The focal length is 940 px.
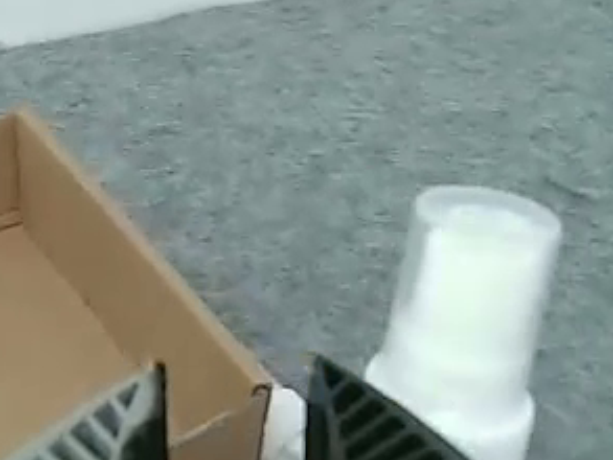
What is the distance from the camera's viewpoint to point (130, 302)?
386 mm

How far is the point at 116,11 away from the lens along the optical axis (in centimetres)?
59.3

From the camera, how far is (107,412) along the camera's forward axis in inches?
4.61

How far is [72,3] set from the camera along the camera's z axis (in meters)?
0.575

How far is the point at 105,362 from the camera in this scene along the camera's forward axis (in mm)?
396
